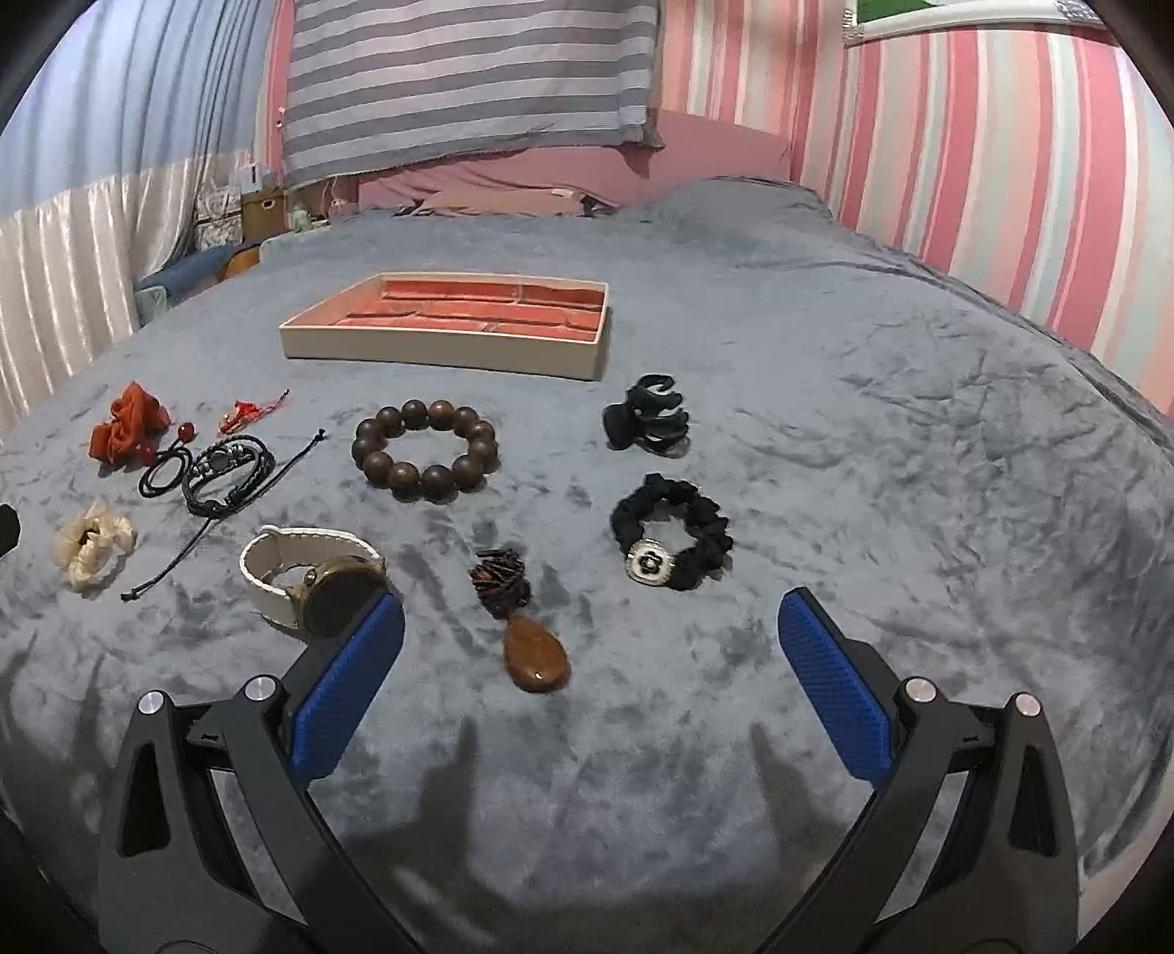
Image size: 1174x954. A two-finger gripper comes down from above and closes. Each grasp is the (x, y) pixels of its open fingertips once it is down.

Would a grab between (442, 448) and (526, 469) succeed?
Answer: Yes

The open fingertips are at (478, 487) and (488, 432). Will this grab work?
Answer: No

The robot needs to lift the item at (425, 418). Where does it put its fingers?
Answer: [[447, 452], [506, 434]]

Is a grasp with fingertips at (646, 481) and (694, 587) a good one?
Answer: Yes

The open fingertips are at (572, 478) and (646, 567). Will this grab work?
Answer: No

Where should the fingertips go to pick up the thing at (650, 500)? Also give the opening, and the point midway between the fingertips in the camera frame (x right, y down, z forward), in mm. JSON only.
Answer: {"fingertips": [[634, 485], [713, 579]], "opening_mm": 79, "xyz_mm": [46, 33, 240]}

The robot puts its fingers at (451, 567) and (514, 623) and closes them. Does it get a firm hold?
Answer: No

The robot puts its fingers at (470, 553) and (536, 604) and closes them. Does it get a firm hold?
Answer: Yes

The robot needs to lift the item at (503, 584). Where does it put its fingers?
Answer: [[444, 606], [550, 555]]

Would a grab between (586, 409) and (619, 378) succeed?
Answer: No

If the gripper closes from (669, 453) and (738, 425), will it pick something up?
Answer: No

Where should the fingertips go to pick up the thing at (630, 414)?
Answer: [[621, 442], [701, 418]]

